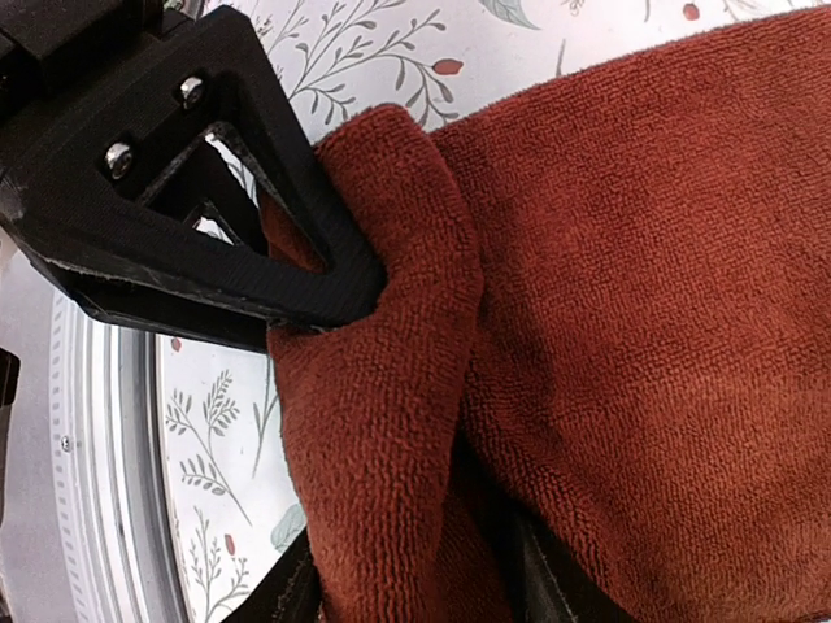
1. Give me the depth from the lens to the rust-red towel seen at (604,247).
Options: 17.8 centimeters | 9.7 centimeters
9.7 centimeters
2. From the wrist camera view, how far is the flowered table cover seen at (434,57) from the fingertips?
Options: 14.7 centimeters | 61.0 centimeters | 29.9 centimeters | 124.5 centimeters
14.7 centimeters
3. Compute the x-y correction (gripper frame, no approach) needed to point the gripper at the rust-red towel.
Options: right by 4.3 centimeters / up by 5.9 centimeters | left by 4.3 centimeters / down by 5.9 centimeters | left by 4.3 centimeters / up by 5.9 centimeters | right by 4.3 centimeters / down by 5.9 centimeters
right by 4.3 centimeters / up by 5.9 centimeters
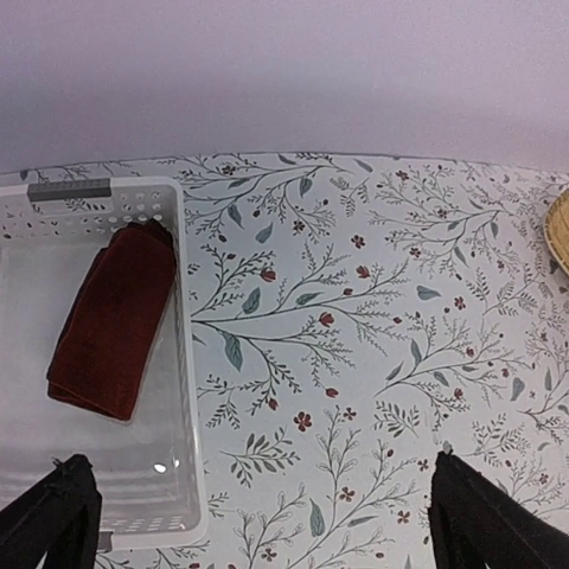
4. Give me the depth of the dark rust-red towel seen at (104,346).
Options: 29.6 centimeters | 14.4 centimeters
29.6 centimeters
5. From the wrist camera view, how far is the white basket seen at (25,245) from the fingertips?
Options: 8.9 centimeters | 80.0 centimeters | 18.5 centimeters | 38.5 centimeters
38.5 centimeters
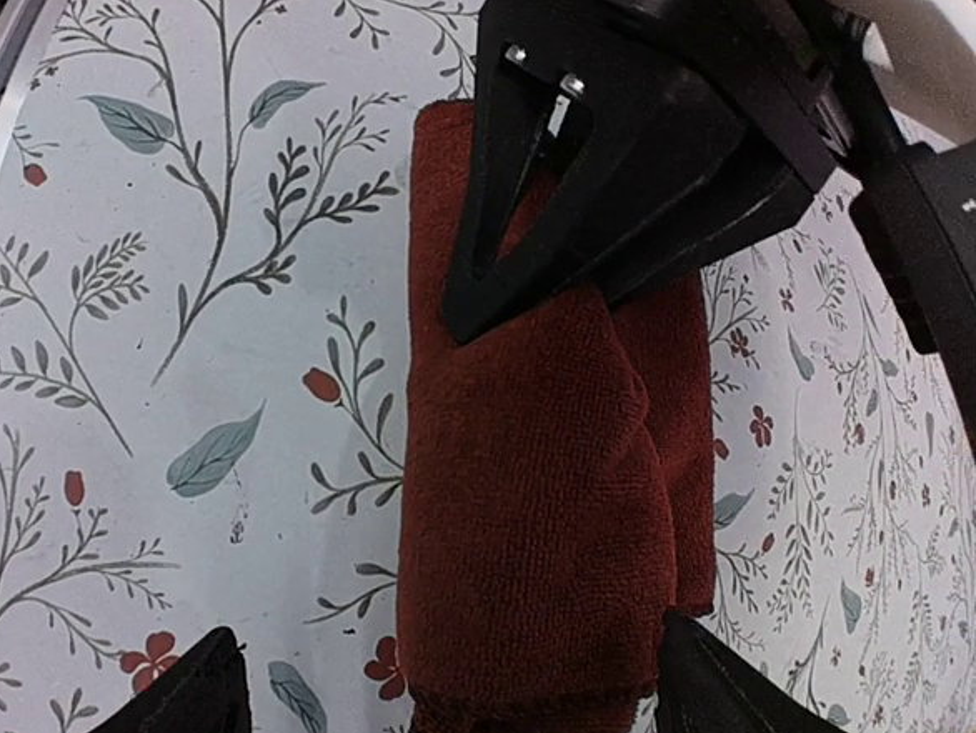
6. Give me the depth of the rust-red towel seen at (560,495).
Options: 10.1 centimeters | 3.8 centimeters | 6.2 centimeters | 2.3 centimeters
10.1 centimeters
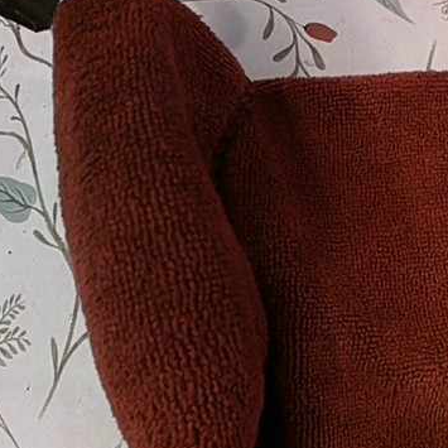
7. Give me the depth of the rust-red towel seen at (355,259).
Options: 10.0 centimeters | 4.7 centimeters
10.0 centimeters
